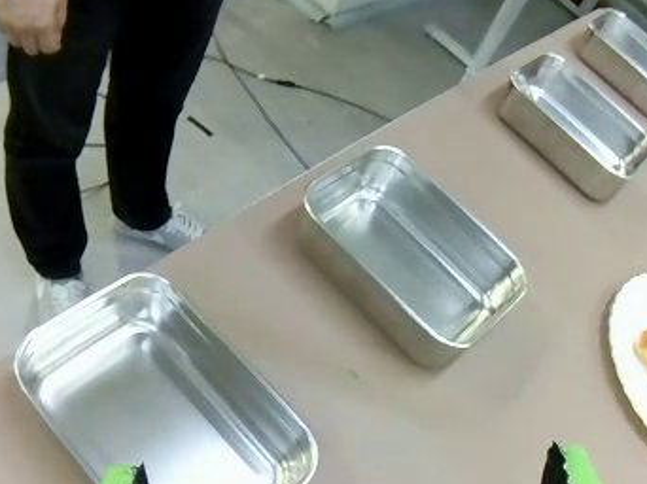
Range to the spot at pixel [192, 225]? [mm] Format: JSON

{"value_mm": 1605}

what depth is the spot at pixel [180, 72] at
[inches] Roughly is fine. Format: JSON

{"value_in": 46}

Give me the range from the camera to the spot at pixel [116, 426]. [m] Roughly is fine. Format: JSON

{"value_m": 0.44}

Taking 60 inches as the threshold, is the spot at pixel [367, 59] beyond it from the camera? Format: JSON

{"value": true}

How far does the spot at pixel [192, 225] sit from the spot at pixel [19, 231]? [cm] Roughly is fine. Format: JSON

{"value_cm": 44}

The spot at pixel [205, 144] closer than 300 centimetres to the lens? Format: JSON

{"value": true}

